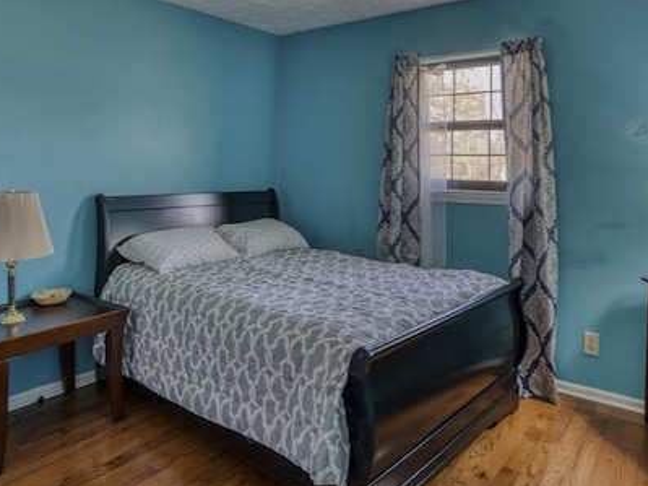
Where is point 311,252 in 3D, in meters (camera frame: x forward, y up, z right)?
(3.68, -0.06, -0.09)

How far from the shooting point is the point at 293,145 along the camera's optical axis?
4310mm

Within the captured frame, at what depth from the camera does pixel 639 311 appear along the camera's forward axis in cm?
283

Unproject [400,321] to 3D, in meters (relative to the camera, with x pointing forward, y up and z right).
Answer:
(2.14, -0.32, 0.32)

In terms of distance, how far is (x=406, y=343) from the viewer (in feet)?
6.50

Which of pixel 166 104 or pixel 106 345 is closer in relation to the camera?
pixel 106 345

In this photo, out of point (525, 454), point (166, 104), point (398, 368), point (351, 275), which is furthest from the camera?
point (166, 104)

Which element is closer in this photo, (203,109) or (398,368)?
(398,368)

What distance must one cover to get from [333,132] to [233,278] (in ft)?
5.62

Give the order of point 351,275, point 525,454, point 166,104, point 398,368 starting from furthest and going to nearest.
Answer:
point 166,104 > point 351,275 > point 525,454 > point 398,368

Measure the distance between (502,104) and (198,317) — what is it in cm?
221

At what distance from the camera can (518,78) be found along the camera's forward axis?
300 cm

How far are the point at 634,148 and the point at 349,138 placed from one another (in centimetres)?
195

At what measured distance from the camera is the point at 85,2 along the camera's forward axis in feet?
9.91

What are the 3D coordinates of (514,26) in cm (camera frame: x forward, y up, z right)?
(309, 135, 119)

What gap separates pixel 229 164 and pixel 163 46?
991mm

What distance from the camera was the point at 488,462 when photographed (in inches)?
95.0

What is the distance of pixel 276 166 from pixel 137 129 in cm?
135

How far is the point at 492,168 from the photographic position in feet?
10.9

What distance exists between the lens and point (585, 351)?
3017 millimetres

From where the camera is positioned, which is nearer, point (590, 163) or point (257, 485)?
point (257, 485)

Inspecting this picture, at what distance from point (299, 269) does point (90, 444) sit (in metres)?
1.40

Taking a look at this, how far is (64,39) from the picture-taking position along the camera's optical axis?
296cm
